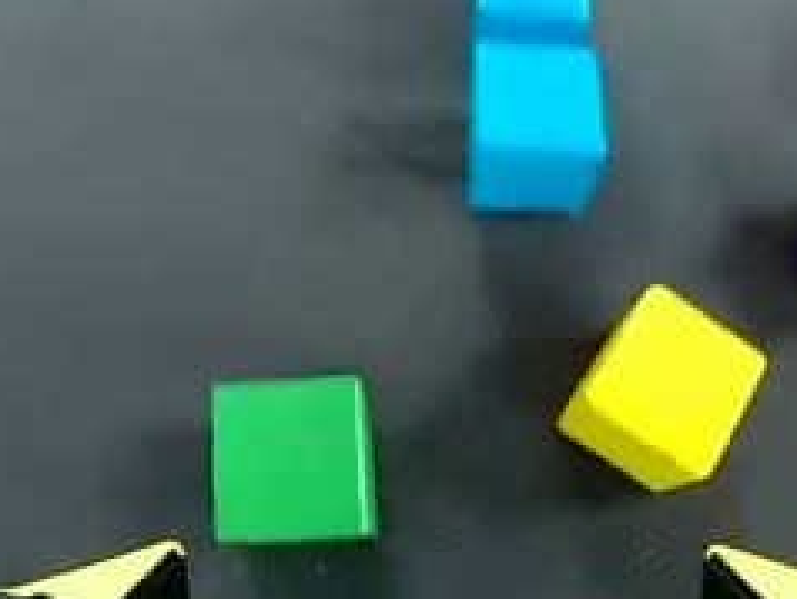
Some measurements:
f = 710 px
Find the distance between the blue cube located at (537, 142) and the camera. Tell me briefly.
Maybe 156 millimeters.
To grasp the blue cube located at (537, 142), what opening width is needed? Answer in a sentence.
That'd be about 30 millimeters.
